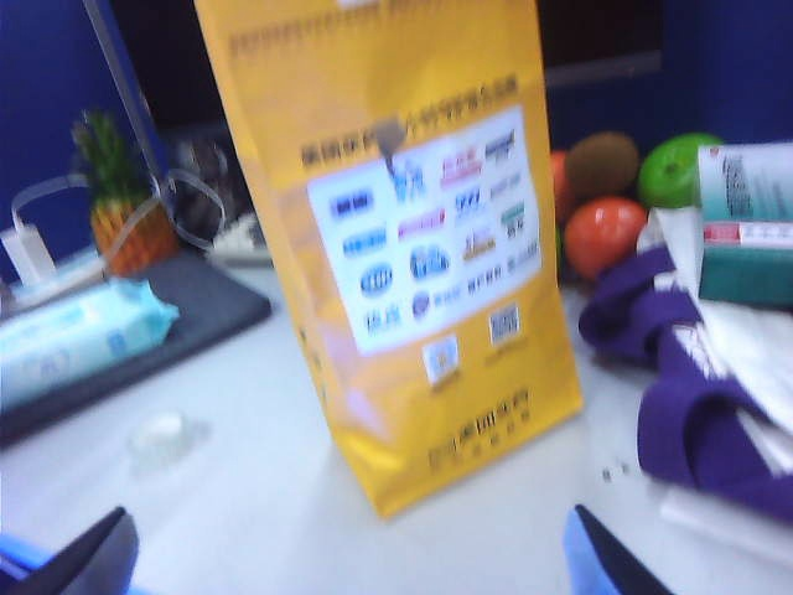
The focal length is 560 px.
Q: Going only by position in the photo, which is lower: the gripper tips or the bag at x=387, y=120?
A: the gripper tips
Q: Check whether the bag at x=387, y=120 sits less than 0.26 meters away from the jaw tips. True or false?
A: true
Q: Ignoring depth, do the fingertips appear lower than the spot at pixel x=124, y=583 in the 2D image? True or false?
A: false
